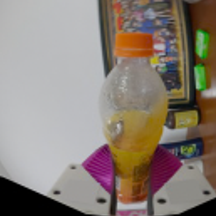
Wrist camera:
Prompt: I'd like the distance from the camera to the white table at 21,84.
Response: 76.9 centimeters.

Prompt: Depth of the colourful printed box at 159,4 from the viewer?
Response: 41.8 centimeters.

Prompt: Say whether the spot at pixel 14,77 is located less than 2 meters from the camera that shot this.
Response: Yes.

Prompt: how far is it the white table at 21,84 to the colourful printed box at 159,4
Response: 84.6 centimeters.

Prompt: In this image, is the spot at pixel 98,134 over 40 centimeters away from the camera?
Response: Yes.

